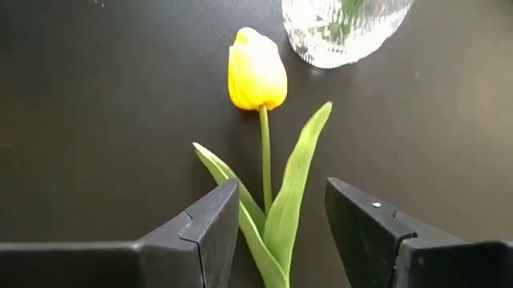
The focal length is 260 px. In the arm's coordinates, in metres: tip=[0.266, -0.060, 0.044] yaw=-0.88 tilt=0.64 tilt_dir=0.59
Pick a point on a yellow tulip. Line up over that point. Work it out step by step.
Yellow tulip: at (256, 70)
Where the gripper would land: (275, 195)
Error right in the image ≈ -0.012 m
Error up in the image ≈ 0.071 m
Image right, in the arm's axes = (cos(yaw), sin(yaw)) = (cos(-0.88), sin(-0.88)) = (0.637, -0.771)
Image up, in the arm's axes = (-sin(yaw), cos(yaw)) = (0.771, 0.637)
Move = error right × image right + error up × image up = -0.012 × (0.637, -0.771) + 0.071 × (0.771, 0.637) = (0.047, 0.054) m
Goal = tip + move = (0.266, -0.060) + (0.047, 0.054) = (0.313, -0.006) m
Distance to move = √(0.047² + 0.054²) = 0.072 m
Lined up before moving (within 0.02 m)? 0.072 ≥ 0.02, so no
